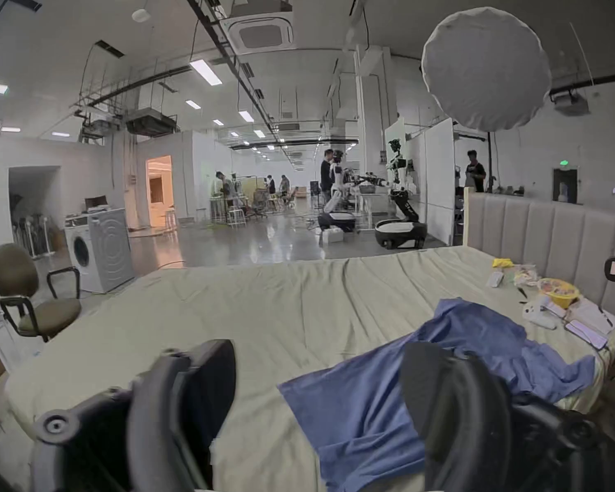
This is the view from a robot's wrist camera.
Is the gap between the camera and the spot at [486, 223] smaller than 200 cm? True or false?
true
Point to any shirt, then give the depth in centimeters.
[372, 413], 33.7 cm
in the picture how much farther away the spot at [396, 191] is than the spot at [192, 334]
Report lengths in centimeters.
roughly 232.8 cm
